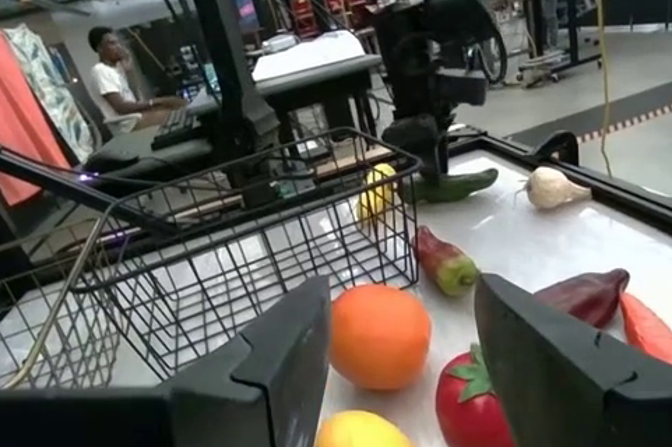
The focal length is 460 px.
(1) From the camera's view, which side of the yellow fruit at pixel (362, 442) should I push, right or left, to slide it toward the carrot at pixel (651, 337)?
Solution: Left.
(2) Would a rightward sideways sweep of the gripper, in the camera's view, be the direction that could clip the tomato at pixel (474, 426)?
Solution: Yes.
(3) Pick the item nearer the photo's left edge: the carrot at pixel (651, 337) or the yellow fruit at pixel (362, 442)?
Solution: The yellow fruit.
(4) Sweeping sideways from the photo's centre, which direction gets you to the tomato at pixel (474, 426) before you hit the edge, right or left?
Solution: Right.
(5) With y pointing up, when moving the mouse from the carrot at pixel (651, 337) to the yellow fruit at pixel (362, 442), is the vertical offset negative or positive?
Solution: Negative.
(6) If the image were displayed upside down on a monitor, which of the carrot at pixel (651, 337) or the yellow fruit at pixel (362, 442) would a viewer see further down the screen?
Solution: The carrot.
